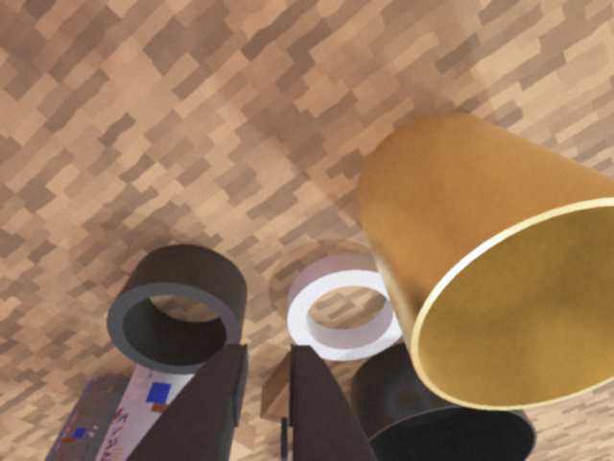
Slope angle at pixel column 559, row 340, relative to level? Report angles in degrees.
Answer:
90°
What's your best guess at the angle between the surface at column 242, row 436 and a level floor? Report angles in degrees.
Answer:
90°
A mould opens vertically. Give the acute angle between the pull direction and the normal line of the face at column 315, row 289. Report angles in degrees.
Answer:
0°
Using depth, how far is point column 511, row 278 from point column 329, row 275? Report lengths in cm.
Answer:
12.7 cm
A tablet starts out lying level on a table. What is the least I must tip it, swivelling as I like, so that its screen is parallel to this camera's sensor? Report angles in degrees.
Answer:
31°
